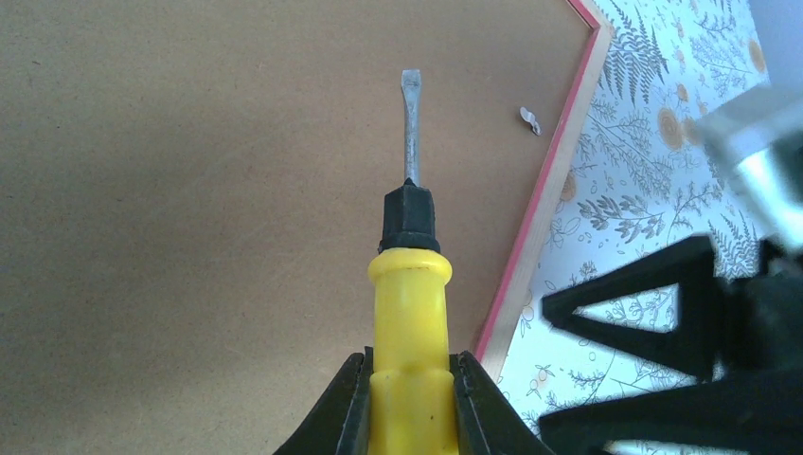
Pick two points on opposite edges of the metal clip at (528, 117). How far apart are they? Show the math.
True size: about 2.3 cm
Opposite edges: (520, 107), (541, 133)
Apparent size = sqrt((541 - 520)^2 + (133 - 107)^2) = 33 px
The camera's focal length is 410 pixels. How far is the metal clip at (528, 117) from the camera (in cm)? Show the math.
Depth = focal length * true size / apparent size = 410 * 2.3 / 33 = 28.6 cm
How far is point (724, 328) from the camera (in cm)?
17.3
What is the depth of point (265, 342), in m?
0.163
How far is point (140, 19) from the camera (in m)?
0.162
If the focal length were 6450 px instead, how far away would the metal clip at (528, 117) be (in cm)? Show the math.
Depth = focal length * true size / apparent size = 6450 * 2.3 / 33 = 449.5 cm
